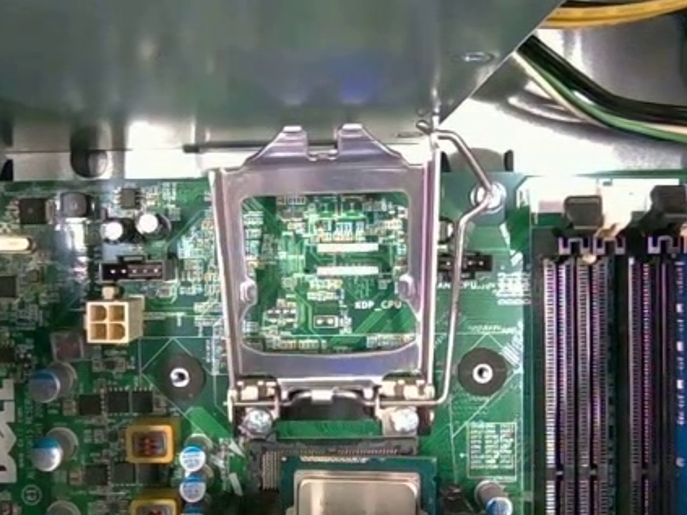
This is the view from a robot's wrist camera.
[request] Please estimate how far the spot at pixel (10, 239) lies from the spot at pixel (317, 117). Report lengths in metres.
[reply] approx. 0.085 m
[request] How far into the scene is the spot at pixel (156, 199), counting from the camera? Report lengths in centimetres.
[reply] approx. 15.8 cm
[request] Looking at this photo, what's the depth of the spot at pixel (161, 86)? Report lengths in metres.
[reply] approx. 0.104 m
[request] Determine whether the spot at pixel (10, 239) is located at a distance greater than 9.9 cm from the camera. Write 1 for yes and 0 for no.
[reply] 1
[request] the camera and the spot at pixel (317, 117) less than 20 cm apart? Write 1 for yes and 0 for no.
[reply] 1
